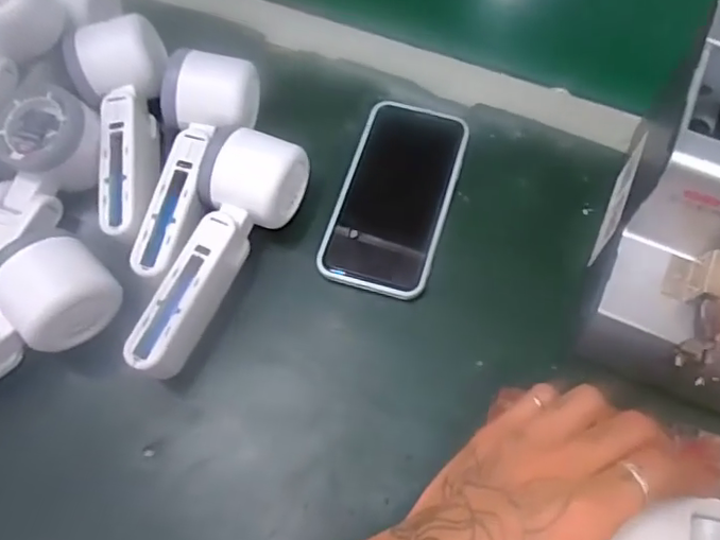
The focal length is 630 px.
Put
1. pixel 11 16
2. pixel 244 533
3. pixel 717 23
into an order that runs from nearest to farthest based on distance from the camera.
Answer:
1. pixel 717 23
2. pixel 244 533
3. pixel 11 16

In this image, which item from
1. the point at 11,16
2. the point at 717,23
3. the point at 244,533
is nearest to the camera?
the point at 717,23

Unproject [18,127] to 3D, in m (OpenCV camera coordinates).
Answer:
(-0.207, -0.087, 0.404)

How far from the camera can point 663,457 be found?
0.930ft

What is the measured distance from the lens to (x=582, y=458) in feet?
0.917

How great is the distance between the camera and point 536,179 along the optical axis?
17.17 inches

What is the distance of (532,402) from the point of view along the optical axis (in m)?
0.323

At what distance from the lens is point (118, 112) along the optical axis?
0.418m

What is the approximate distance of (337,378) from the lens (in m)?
0.387

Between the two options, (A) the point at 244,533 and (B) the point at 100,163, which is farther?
(B) the point at 100,163

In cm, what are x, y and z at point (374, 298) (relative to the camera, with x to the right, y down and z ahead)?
(1.0, 1.8, 40.8)

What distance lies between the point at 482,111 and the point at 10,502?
377mm

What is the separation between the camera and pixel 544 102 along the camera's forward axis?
45.8 centimetres

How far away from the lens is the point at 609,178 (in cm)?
43.0

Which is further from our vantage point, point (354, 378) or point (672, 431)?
point (354, 378)

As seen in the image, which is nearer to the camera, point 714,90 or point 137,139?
point 714,90

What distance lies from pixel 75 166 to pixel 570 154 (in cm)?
32.9

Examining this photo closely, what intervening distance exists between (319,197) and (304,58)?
0.380 ft

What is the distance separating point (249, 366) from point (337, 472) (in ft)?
0.275

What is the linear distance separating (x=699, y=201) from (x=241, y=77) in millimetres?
293

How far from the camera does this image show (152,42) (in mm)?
445

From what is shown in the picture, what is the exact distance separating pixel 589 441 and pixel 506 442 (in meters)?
0.040

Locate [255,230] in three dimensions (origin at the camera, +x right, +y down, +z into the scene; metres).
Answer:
(-0.069, -0.026, 0.428)
